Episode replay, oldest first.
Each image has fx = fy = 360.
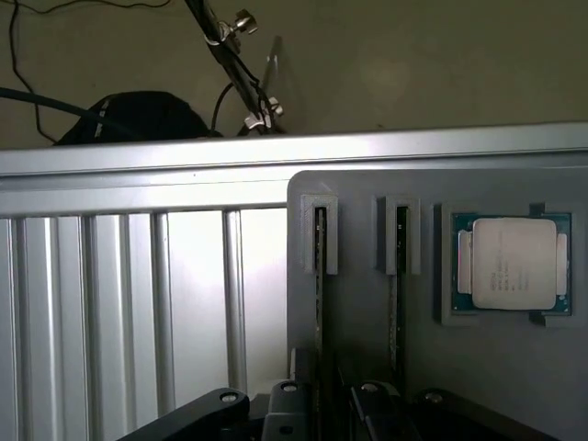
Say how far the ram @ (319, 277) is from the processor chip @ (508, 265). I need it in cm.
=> ~8.7 centimetres.
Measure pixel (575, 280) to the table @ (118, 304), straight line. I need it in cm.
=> ~22.7 centimetres.
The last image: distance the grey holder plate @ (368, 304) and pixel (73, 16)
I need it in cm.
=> ~135.6 centimetres.
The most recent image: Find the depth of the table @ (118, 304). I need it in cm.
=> ~19.4 centimetres.
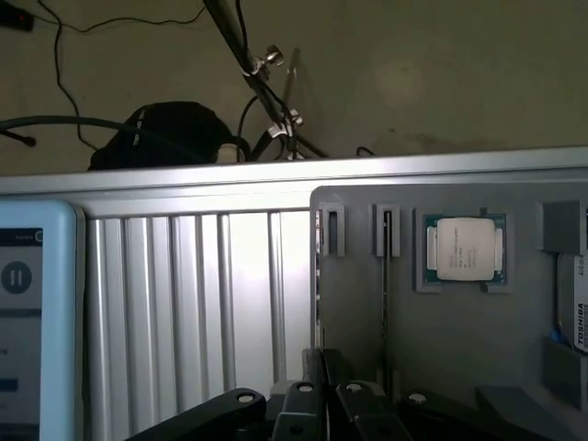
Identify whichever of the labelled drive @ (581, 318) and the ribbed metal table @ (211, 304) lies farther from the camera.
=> The ribbed metal table.
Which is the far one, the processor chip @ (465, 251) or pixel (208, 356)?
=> Pixel (208, 356).
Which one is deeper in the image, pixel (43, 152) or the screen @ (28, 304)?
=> Pixel (43, 152).
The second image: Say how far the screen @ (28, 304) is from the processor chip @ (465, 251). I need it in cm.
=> ~31.2 centimetres.
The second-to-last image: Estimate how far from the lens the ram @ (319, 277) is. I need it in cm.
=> ~16.3 centimetres.
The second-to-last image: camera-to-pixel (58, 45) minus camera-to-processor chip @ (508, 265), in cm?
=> ~94.1 centimetres.
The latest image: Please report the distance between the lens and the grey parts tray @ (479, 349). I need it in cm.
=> ~25.4 centimetres.
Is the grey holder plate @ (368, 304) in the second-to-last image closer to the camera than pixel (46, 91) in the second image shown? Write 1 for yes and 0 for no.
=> 1
